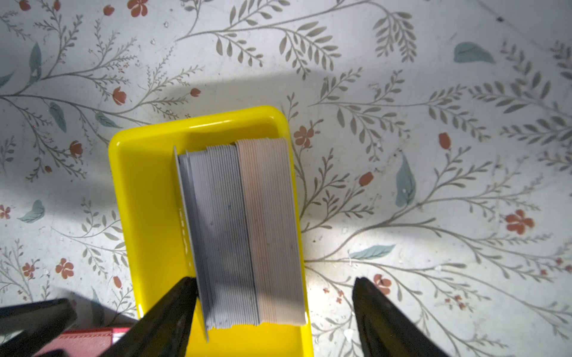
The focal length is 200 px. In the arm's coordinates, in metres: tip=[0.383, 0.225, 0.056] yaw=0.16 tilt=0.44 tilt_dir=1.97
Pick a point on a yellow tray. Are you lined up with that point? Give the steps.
Yellow tray: pixel (141, 155)
Going straight down, the gripper lands at: (278, 289)
Offset right in the picture ~ -0.073 m
Offset up in the picture ~ 0.060 m
Picture right, in the arm's axes = (cos(yaw), sin(yaw)) = (cos(0.16), sin(0.16)) = (0.987, 0.159)
Picture up, in the arm's axes = (-sin(yaw), cos(yaw)) = (-0.159, 0.987)
Move = offset right * picture right + offset up * picture up = -0.073 * (0.987, 0.159) + 0.060 * (-0.159, 0.987) = (-0.082, 0.048) m
New position = tip + move = (0.383, 0.225) + (-0.082, 0.048) = (0.301, 0.273) m
Length of the move = sqrt((-0.082)**2 + 0.048**2) = 0.095 m
Lined up (within 0.02 m)? 0.095 >= 0.02, so no
